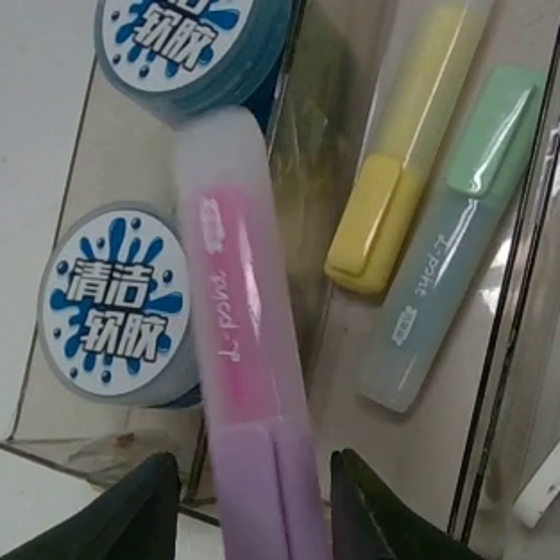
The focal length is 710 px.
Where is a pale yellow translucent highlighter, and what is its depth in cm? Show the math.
Position in the image: (460, 0)
Edges: (385, 112), (442, 134)
Size in pixels = √((442 − 385)² + (134 − 112)²) = 61 px
Physical size ≈ 2.1 cm
Distance = focal length × physical size ÷ size in pixels = 710 × 2.1 ÷ 61 = 24.4 cm
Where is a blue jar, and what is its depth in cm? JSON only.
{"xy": [194, 11], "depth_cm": 21.5}
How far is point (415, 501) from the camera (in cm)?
24.3
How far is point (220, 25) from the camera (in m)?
0.209
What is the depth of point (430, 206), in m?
0.241
